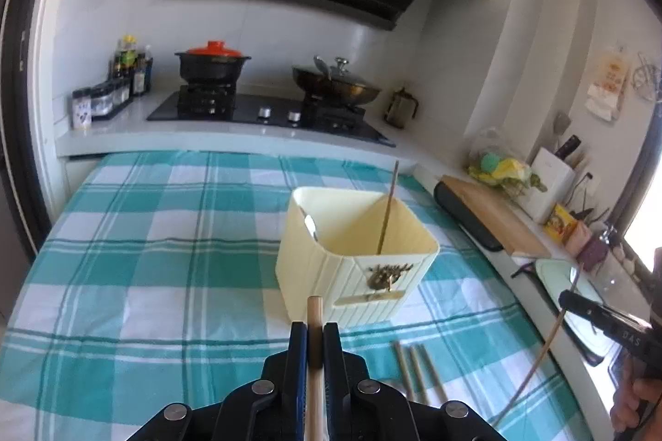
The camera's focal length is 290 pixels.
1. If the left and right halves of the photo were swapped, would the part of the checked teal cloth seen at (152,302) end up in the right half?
Yes.
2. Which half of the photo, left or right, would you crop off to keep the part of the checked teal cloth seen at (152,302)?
Right.
